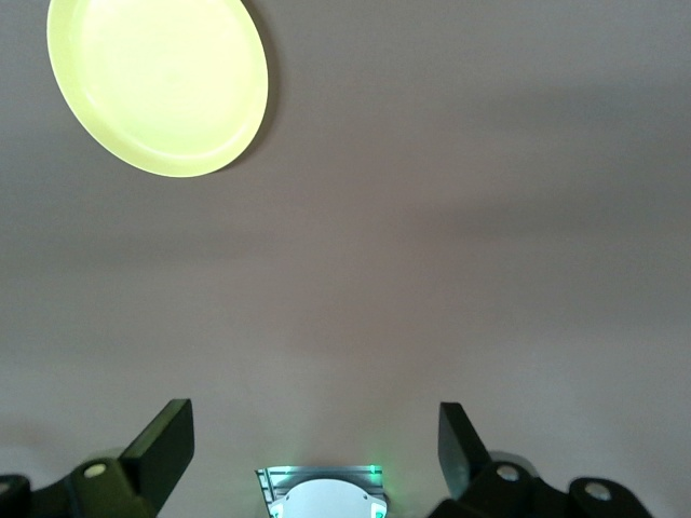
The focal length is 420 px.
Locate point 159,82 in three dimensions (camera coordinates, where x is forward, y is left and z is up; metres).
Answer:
(0.367, 0.167, 0.158)

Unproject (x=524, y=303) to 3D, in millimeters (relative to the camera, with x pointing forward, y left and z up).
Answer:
(477, -202, -49)

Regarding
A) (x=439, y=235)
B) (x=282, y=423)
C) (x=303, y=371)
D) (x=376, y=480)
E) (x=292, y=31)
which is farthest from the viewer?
(x=376, y=480)

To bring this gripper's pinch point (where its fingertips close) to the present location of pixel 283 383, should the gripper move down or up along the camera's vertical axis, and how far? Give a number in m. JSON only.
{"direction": "down", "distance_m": 0.103}

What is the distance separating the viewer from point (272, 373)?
1.784ft

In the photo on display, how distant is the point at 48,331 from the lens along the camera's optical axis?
20.40 inches

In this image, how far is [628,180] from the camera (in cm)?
40.2

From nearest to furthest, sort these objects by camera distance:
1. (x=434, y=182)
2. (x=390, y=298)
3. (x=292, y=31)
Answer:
(x=292, y=31), (x=434, y=182), (x=390, y=298)

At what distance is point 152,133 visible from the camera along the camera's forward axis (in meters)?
0.39

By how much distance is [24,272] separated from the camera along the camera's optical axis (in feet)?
1.56

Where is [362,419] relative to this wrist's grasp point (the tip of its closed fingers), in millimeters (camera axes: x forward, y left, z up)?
(419, -30, -162)

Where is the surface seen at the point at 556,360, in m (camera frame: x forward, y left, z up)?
(0.519, -0.260, -0.125)

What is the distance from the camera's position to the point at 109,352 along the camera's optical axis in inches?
20.97

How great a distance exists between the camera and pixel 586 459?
24.09 inches

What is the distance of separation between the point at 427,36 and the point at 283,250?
24.7cm

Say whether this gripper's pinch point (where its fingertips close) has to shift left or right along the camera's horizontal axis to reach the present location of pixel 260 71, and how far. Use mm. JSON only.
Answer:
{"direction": "left", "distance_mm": 63}

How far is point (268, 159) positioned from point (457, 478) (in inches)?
13.38

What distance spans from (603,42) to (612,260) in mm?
220

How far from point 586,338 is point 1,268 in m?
0.69

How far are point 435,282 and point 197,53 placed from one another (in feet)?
1.06

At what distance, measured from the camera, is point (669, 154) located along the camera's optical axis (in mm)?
389

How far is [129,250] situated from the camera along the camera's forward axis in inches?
18.02

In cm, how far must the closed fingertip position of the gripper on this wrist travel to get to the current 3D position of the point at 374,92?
29.5

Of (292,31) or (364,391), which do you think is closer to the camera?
(292,31)

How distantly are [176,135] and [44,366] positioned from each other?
38.7 cm

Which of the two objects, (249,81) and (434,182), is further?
(434,182)
